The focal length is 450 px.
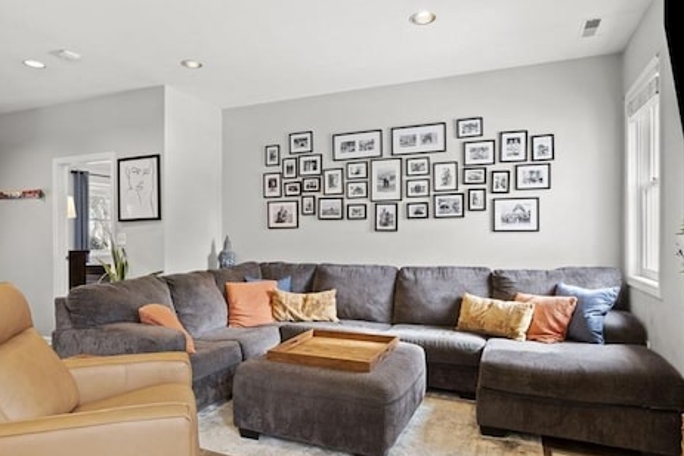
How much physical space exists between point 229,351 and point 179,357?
3.20 feet

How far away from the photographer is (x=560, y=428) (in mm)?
2465

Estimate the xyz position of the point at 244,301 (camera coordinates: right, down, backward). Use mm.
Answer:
(-840, 635, -3813)

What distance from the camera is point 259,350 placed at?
10.7 ft

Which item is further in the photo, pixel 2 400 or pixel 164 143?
pixel 164 143

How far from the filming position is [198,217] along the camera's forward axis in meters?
4.66

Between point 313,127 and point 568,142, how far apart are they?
2340 mm

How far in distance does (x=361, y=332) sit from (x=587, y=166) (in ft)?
7.61

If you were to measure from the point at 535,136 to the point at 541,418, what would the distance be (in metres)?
2.37

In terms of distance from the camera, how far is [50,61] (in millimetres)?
3560

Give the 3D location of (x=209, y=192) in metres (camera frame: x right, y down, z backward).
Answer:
(-1.45, -0.38, -4.85)

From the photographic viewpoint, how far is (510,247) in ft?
13.2

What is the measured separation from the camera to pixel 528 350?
2819 millimetres

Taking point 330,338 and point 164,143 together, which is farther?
point 164,143

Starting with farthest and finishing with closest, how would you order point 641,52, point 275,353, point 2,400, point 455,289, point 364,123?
point 364,123 → point 455,289 → point 641,52 → point 275,353 → point 2,400

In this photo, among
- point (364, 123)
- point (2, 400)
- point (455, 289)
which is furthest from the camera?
point (364, 123)

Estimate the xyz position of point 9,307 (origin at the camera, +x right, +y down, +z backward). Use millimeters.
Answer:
(-1258, 302, -1633)

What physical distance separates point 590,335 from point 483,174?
160cm

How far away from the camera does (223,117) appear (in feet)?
16.7

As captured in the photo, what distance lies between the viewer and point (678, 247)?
237 cm

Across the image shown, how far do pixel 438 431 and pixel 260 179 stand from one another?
3202mm

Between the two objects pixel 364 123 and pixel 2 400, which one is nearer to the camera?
pixel 2 400

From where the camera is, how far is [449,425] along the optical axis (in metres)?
2.76
